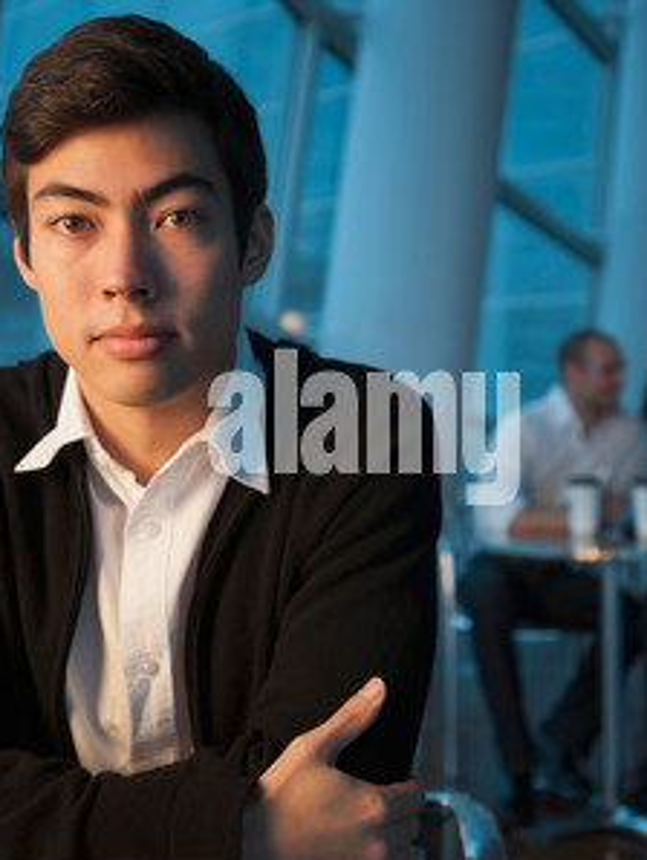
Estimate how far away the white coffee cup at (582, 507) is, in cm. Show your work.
Opposite edges: (584, 479), (584, 543)
Physical size ≈ 17.6 cm
Size in pixels = 543 - 479 = 64 px
Focal length ≈ 880 px
Distance from the camera = focal length * physical size / size in pixels = 880 * 17.6 / 64 = 242.0 cm
